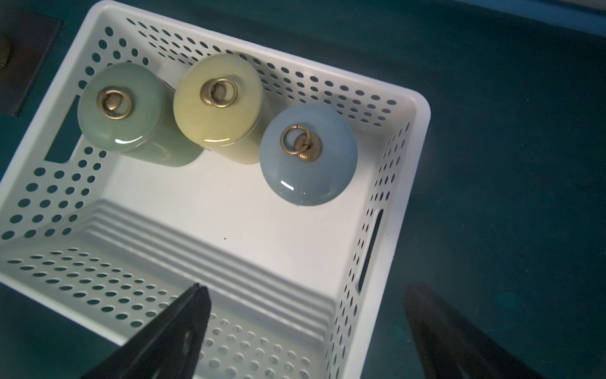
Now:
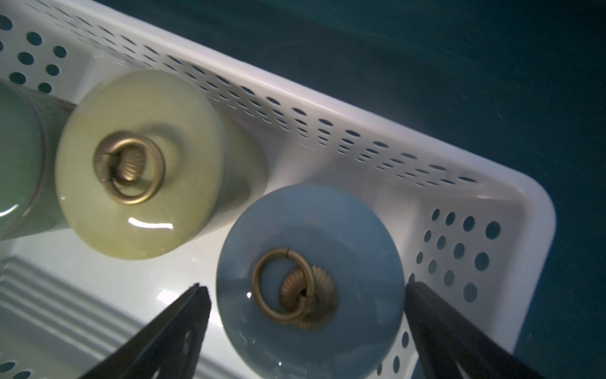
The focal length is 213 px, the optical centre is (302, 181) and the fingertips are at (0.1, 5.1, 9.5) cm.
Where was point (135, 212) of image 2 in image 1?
[223, 114]
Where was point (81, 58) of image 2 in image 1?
[156, 66]
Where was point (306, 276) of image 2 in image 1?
[307, 136]
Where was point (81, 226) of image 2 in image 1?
[193, 124]
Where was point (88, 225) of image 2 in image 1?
[198, 123]
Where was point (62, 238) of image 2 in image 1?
[141, 178]
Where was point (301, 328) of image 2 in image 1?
[301, 158]
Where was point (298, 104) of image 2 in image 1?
[299, 68]
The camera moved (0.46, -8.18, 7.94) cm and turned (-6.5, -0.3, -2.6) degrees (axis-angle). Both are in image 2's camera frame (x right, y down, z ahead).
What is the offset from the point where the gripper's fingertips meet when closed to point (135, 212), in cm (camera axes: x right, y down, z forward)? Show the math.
Same point in image 1: (223, 114)
Lens distortion: small, but non-square pixels can throw off triangulation
Depth by eye ≈ 8.8 cm
Right of the camera = (x - centre x) × depth / focal length = (135 - 302) × 8.8 / 213 = -6.9 cm
Down from the camera = (y - centre y) × depth / focal length = (212 - 181) × 8.8 / 213 = 1.3 cm
From the fingertips = (right, down, depth) - fingertips = (-6.9, 1.3, 8.8) - (0.1, 5.1, 9.5) = (-7.0, -3.8, -0.7) cm
Would closing now pinch that exact spot? no
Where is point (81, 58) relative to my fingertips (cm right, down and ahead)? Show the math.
Same point in image 1: (156, 66)
Lens distortion: small
Corrected for the turn = (156, 66) rotated by (6.5, 0.3, 2.6) degrees = (153, 26)
Disparity in x = 153 - 81 = 72 px
Pixels from centre = 153 - 302 = -149 px
Depth = (focal length × move right - pixels from centre × move ahead) / disparity = (213 × 0.46 - (-149) × 7.94) / 72 = (97.98 - (-1183.06)) / 72 = 1281.04 / 72 = 17.8 cm
Right of the camera ≈ -18.6 cm
Down from the camera ≈ -9.6 cm
From the fingertips = (right, down, depth) - fingertips = (-18.6, -9.6, 17.8) - (0.1, 5.1, 9.5) = (-18.7, -14.7, 8.3) cm
Would closing now pinch that exact spot? no
